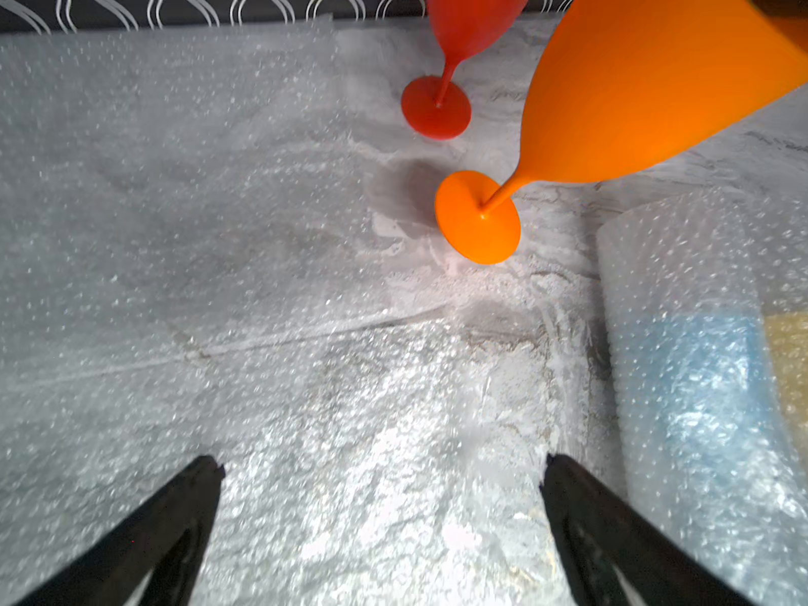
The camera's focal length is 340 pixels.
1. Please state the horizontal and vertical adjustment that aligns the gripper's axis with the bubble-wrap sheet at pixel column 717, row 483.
0.211 m right, then 0.113 m down.
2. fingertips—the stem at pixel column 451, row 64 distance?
0.315 m.
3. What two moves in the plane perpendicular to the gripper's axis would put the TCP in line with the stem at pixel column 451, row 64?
0.058 m right, then 0.119 m up.
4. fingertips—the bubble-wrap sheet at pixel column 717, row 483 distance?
0.252 m.
